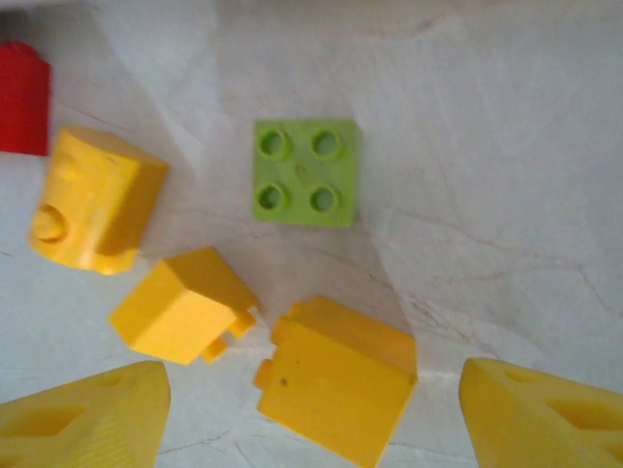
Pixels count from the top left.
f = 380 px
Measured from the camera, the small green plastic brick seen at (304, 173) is 11.4 cm away.
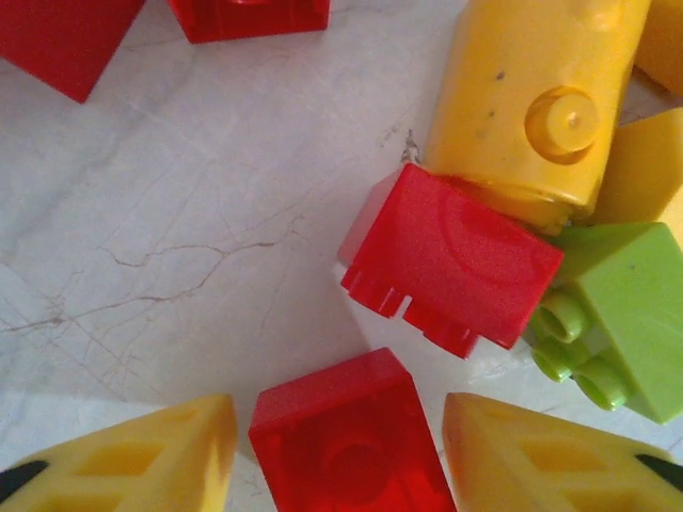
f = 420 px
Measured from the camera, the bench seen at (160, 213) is 9.5 cm away.
